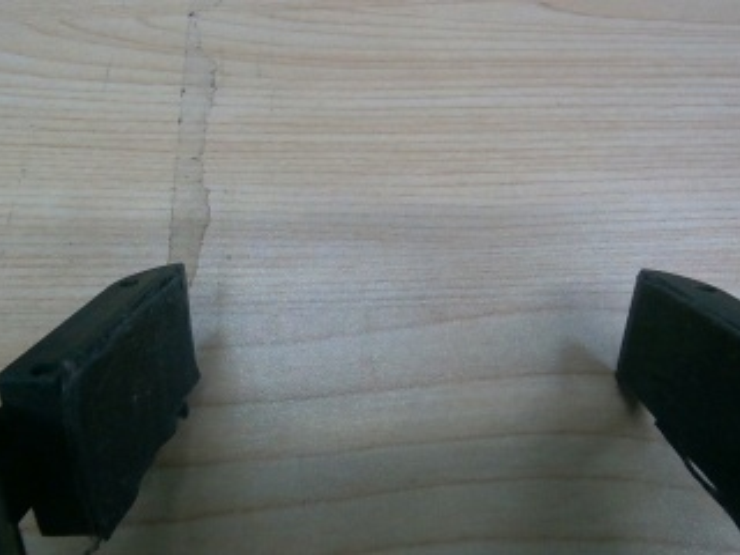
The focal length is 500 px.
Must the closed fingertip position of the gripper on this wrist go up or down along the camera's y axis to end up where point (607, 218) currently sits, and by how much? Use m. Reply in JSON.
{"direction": "up", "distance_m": 0.021}

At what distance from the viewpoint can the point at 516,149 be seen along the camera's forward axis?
0.422 feet

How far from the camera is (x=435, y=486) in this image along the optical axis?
0.305 ft

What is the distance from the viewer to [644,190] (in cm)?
12.4

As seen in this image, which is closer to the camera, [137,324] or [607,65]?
[137,324]

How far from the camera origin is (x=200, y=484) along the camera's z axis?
0.09 meters

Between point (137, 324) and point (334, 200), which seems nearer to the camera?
point (137, 324)

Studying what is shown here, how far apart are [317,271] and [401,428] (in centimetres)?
3.8

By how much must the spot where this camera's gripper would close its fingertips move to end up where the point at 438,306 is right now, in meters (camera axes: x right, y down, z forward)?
(0.007, 0.000, -0.004)

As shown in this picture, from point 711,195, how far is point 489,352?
0.236 ft

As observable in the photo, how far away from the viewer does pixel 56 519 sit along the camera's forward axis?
0.201 feet

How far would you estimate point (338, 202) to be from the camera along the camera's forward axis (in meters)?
0.12

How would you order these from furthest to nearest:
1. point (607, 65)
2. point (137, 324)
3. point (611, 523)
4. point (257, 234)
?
point (607, 65) → point (257, 234) → point (611, 523) → point (137, 324)

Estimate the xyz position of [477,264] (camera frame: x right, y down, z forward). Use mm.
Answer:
(24, -3, 114)

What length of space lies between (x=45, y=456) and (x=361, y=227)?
3.01 inches

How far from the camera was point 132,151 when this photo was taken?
124 millimetres

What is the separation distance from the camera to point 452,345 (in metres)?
0.10

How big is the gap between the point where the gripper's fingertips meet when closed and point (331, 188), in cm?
3.4

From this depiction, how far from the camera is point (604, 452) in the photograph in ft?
0.32

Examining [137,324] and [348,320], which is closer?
[137,324]

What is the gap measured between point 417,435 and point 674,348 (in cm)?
4.7

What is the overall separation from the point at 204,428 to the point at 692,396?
0.270 ft

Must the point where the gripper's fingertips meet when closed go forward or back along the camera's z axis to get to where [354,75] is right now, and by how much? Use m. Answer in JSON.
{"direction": "forward", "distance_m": 0.026}

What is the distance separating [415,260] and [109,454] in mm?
72

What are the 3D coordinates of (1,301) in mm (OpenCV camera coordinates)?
(-80, 5, 106)

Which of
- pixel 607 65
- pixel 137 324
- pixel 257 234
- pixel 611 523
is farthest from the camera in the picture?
pixel 607 65

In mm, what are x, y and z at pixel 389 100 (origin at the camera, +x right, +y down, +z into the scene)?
(5, -48, 134)
